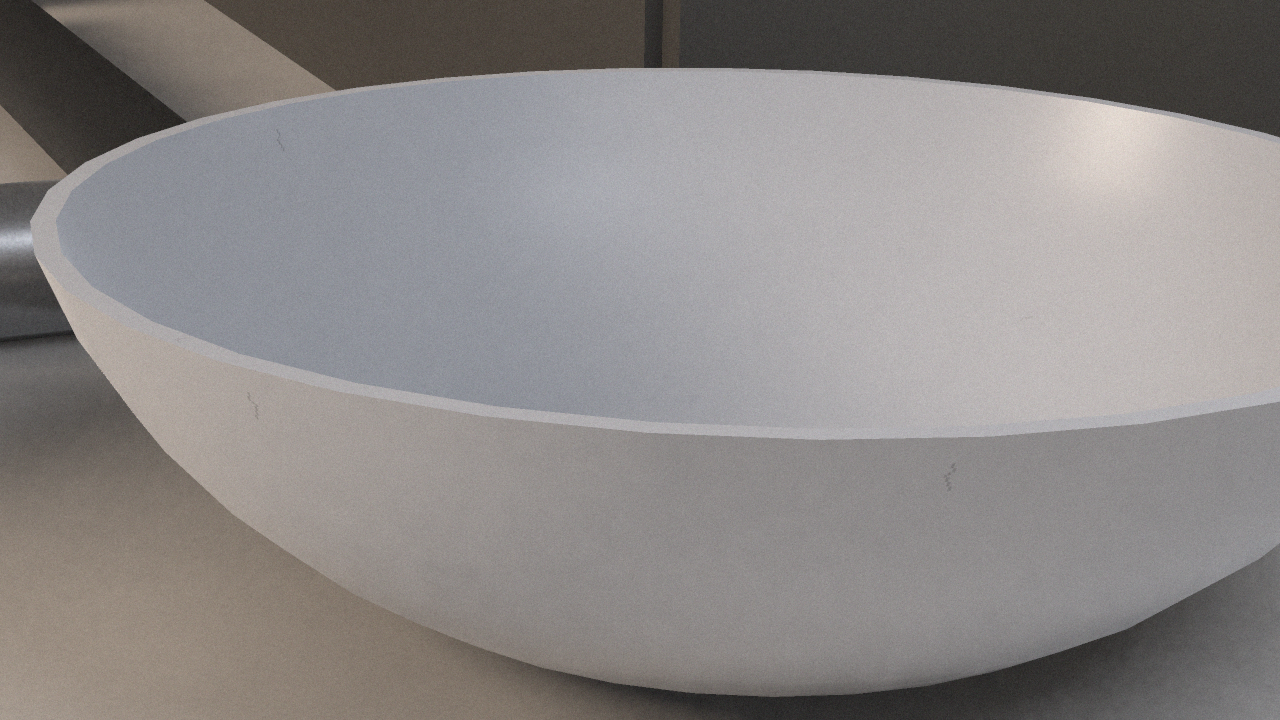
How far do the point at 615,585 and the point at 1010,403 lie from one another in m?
0.131

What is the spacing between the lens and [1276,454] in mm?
228

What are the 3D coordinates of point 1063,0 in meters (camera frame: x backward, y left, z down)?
(-0.436, -0.080, -0.068)

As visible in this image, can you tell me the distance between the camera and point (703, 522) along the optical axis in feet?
0.708

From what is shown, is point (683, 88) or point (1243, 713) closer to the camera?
point (1243, 713)

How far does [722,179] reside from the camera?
37.4 centimetres

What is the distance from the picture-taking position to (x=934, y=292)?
1.185 feet

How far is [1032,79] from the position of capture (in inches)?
17.27

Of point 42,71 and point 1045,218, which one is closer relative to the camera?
point 1045,218

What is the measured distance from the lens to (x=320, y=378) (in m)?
0.222

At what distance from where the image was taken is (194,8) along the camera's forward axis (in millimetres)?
727

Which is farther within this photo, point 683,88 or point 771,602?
point 683,88

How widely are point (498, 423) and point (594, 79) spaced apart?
0.169 meters

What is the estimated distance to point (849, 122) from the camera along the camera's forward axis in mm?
374

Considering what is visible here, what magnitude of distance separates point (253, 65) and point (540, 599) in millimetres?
431

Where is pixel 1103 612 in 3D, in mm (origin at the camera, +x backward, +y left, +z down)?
(-241, -49, 26)

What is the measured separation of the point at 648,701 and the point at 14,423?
134 millimetres
